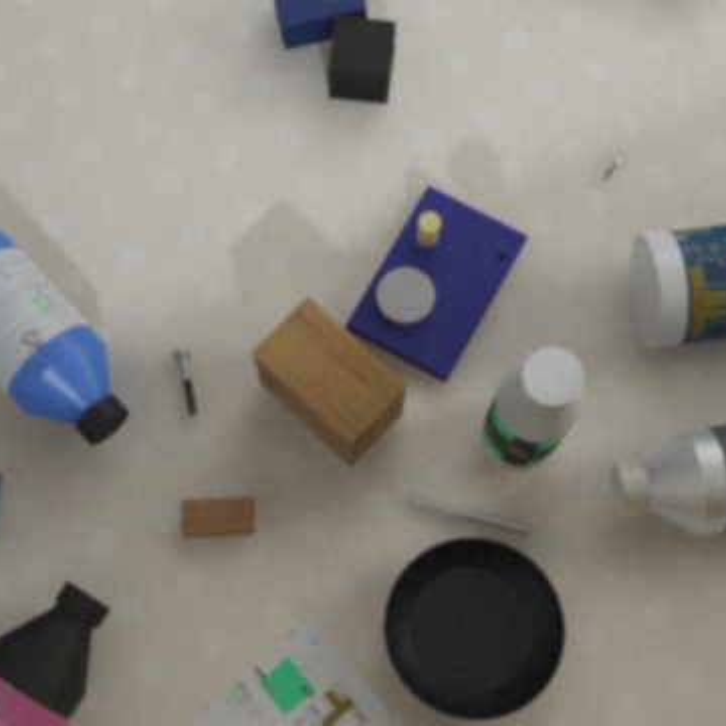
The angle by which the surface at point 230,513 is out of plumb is 90 degrees.
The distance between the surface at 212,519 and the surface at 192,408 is 7.0 cm.
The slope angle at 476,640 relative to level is 0 degrees.
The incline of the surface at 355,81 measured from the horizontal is 88 degrees.
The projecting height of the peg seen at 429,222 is 2.6 cm.
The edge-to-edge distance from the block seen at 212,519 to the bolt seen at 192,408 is 5.2 cm.
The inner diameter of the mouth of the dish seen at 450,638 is 9.8 cm.
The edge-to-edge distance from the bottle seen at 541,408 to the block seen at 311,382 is 4.8 cm.
